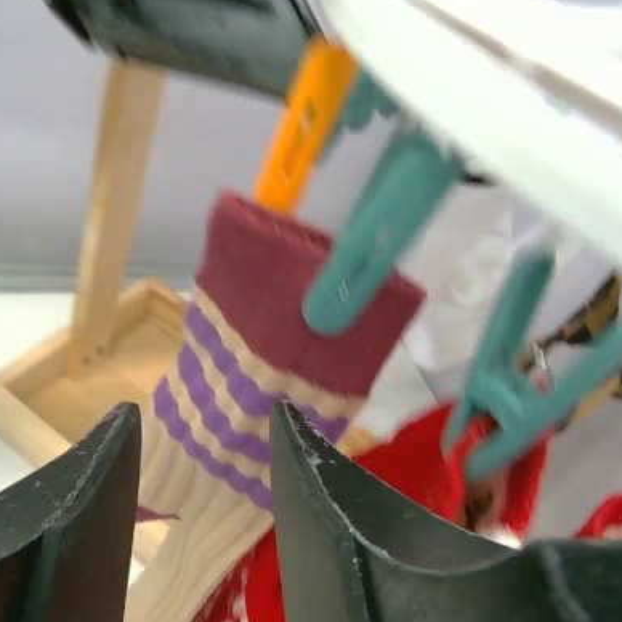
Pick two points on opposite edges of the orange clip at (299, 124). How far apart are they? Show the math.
Actual span: about 1.7 cm
Edge pixels: (280, 117), (330, 137)
Span in the image = sqrt((330 - 280)^2 + (137 - 117)^2) = 54 px
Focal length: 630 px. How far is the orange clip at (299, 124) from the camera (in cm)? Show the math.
Distance = focal length * actual span / span in the image = 630 * 1.7 / 54 = 19.8 cm
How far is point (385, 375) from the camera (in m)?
0.778
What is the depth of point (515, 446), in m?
0.159
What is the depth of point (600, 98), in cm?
20.6
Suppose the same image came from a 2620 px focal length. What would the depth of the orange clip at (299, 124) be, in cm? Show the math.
Distance = focal length * actual span / span in the image = 2620 * 1.7 / 54 = 82.5 cm
